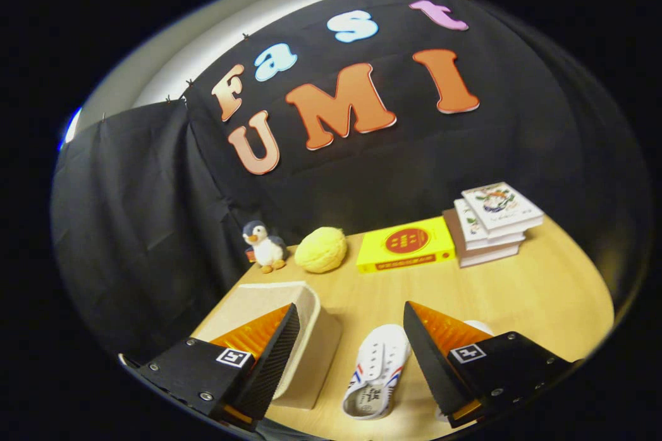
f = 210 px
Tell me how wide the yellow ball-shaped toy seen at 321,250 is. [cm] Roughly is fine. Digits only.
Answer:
15
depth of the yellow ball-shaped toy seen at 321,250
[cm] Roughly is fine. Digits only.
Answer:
59
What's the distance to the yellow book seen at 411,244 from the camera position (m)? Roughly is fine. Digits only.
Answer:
0.52
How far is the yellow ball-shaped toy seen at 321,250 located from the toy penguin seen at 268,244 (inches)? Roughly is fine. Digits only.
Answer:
10
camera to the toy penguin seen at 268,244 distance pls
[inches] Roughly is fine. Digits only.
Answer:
29
